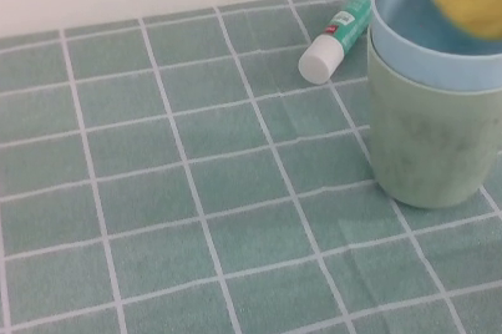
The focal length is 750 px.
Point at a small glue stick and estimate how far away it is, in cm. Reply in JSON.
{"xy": [323, 56], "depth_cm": 44.5}
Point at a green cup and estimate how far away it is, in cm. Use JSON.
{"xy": [437, 140], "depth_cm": 33.9}
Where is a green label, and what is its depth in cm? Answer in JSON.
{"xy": [345, 28], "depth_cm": 46.3}
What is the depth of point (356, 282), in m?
0.359
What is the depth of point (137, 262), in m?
0.364
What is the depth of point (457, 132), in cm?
33.4
